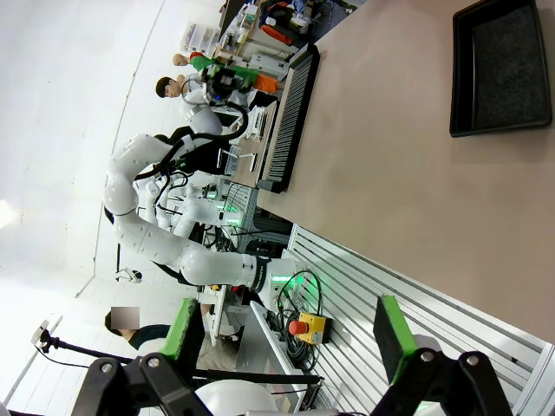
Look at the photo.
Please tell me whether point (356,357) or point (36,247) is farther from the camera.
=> point (36,247)
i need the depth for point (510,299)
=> 23.4 cm
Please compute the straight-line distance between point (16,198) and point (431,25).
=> 607.1 cm
